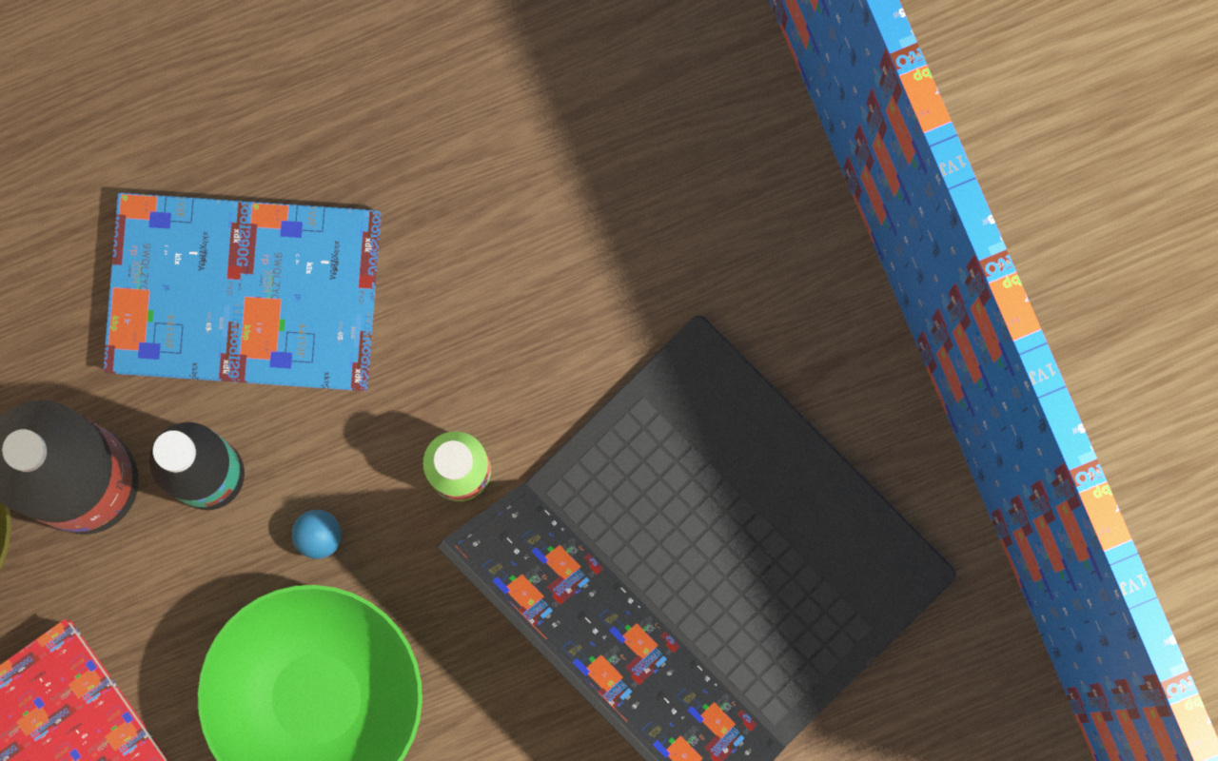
The camera is separated from the bottle at x=196, y=466 by 9.5 feet.
The segment joining the surface at x=591, y=599 and the laptop at x=701, y=560 has a length of 0.4 feet.
The scene depth at the laptop at x=701, y=560 is 10.0 feet.
The depth of the surface at x=1158, y=415 is 13.1 feet.
The surface at x=400, y=345 has a depth from the camera of 10.1 feet.
